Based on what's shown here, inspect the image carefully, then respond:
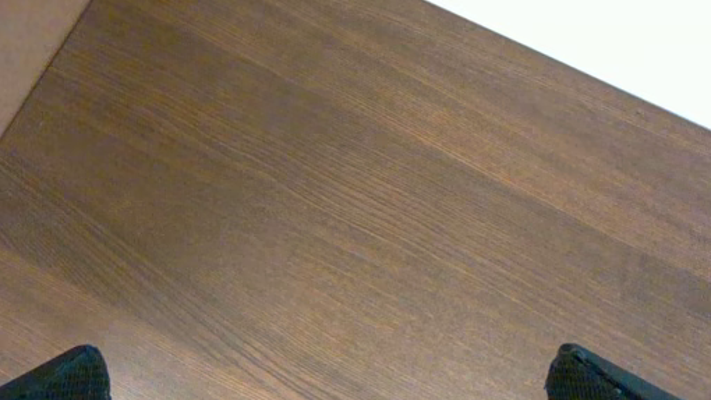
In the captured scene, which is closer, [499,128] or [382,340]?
[382,340]

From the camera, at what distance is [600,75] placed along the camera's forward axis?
1.590 ft

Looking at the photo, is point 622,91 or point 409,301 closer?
point 409,301

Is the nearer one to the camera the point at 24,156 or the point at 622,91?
the point at 24,156

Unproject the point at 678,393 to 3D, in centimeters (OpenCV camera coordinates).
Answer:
(29.9, 18.0, 42.9)

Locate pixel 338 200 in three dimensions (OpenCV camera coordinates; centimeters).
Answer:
(-1.8, 0.0, 44.5)

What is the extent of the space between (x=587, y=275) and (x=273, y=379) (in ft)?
1.033

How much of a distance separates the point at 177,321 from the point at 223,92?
23.1cm

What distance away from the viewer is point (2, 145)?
43.6 centimetres

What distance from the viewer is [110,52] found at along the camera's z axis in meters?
0.461

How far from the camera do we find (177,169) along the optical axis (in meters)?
0.441

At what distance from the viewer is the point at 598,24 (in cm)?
46.3

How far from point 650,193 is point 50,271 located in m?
0.594

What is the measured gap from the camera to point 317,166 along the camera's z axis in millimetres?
450

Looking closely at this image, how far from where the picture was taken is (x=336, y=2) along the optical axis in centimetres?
48.6

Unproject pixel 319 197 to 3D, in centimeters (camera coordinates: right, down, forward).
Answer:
(-3.6, -0.3, 44.4)

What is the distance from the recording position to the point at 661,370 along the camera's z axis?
0.432 meters

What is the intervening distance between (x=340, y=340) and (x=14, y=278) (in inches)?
12.53

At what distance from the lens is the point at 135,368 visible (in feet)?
1.327

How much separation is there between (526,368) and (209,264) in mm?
313

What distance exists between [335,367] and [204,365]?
121mm
